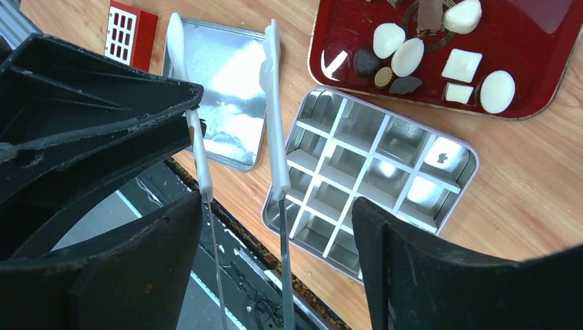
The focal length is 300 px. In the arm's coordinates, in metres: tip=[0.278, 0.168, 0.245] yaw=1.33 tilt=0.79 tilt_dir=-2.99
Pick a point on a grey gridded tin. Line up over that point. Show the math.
Grey gridded tin: at (365, 152)
Spot straight below the gripper: (355, 149)
Offset right in the image ≈ 0.019 m
Offset up in the image ≈ 0.003 m
Image right, in the arm's axes = (cos(yaw), sin(yaw)) = (cos(1.33), sin(1.33)) = (0.238, 0.971)
Image up, in the arm's axes = (-sin(yaw), cos(yaw)) = (-0.971, 0.238)
Move = offset right × image right + offset up × image up = 0.019 × (0.238, 0.971) + 0.003 × (-0.971, 0.238) = (0.002, 0.019) m
Target = tip + move = (0.278, 0.168) + (0.002, 0.019) = (0.280, 0.187) m
Length of the move = √(0.002² + 0.019²) = 0.019 m
Lined up before moving (within 0.02 m)? 0.019 < 0.02, so yes
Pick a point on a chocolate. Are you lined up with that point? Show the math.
Chocolate: at (367, 62)
Spot straight below the gripper: (355, 149)
Offset right in the image ≈ 0.014 m
Offset up in the image ≈ 0.098 m
Image right, in the arm's axes = (cos(yaw), sin(yaw)) = (cos(1.33), sin(1.33)) = (0.238, 0.971)
Image up, in the arm's axes = (-sin(yaw), cos(yaw)) = (-0.971, 0.238)
Move = offset right × image right + offset up × image up = 0.014 × (0.238, 0.971) + 0.098 × (-0.971, 0.238) = (-0.092, 0.037) m
Target = tip + move = (0.278, 0.168) + (-0.092, 0.037) = (0.186, 0.205) m
Length of the move = √((-0.092)² + 0.037²) = 0.099 m
Lined up (within 0.02 m)? 0.099 ≥ 0.02, so no
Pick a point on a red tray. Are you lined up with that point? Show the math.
Red tray: at (525, 34)
Spot straight below the gripper: (355, 149)
Offset right in the image ≈ 0.158 m
Offset up in the image ≈ 0.115 m
Image right, in the arm's axes = (cos(yaw), sin(yaw)) = (cos(1.33), sin(1.33)) = (0.238, 0.971)
Image up, in the arm's axes = (-sin(yaw), cos(yaw)) = (-0.971, 0.238)
Move = offset right × image right + offset up × image up = 0.158 × (0.238, 0.971) + 0.115 × (-0.971, 0.238) = (-0.074, 0.181) m
Target = tip + move = (0.278, 0.168) + (-0.074, 0.181) = (0.204, 0.349) m
Length of the move = √((-0.074)² + 0.181²) = 0.196 m
Lined up (within 0.02 m)? 0.196 ≥ 0.02, so no
